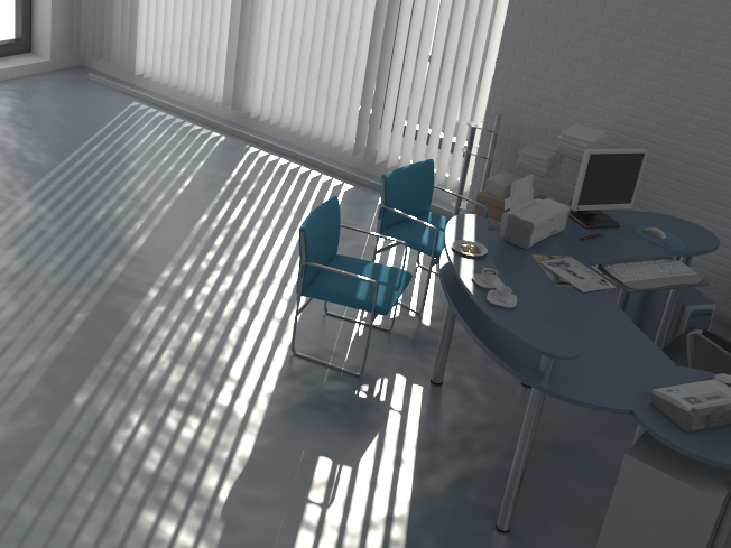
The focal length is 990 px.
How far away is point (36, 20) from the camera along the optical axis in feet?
28.2

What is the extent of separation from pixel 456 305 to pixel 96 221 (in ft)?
9.35

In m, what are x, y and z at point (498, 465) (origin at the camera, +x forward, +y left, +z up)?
(4.59, -0.59, -0.86)

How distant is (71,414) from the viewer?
174 inches

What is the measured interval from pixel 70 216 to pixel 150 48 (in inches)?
104

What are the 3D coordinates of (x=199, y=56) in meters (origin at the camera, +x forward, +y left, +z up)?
(7.94, 1.35, 1.77)

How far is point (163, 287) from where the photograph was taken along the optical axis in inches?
219

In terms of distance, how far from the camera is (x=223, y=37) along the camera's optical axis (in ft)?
25.6

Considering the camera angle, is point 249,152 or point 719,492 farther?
point 249,152

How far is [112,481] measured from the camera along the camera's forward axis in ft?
13.4

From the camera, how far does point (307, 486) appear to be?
13.9ft

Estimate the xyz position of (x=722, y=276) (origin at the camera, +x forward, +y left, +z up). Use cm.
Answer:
(615, -213, -1)

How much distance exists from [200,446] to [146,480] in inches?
12.7

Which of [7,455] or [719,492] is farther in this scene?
[7,455]

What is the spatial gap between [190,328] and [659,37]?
3199 mm

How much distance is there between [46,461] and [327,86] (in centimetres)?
417

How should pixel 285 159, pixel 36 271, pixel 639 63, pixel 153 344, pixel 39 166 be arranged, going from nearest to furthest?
pixel 153 344 < pixel 36 271 < pixel 639 63 < pixel 39 166 < pixel 285 159

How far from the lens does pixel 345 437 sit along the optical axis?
15.1ft

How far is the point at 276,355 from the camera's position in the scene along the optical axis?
511 cm

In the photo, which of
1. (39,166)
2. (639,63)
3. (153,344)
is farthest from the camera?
(39,166)

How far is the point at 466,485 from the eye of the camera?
443 centimetres

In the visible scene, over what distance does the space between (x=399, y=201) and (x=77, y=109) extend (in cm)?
344

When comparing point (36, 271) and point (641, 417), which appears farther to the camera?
point (36, 271)
